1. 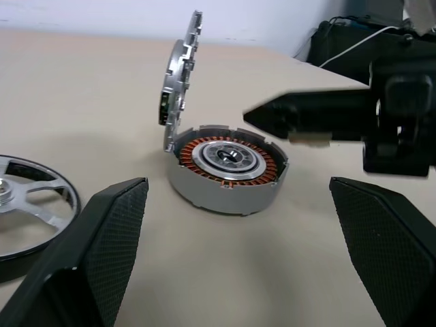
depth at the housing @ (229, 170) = 193mm.
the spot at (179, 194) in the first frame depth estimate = 200mm.
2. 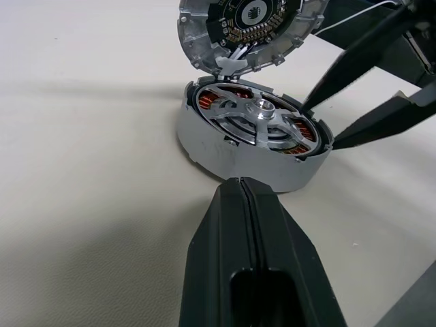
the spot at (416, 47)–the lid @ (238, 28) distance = 102mm.
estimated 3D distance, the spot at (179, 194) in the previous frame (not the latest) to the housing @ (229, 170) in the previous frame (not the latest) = 42mm.
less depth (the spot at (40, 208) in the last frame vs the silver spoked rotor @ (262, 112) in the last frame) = The spot at (40, 208) in the last frame.
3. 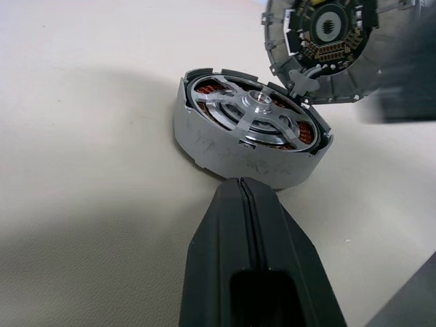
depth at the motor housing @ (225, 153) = 125mm.
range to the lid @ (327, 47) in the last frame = 135mm.
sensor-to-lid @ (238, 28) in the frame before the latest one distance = 156mm.
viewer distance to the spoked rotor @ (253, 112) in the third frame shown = 144mm.
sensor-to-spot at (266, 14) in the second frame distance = 151mm.
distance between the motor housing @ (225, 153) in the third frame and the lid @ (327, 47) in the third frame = 77mm.
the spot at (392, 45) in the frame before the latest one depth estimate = 143mm.
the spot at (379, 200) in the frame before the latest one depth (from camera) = 177mm.
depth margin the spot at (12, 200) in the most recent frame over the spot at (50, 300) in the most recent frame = 21mm.
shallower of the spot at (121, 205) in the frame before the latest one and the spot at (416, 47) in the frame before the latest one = The spot at (121, 205) in the frame before the latest one.
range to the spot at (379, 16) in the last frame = 112mm.
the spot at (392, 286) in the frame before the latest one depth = 125mm.
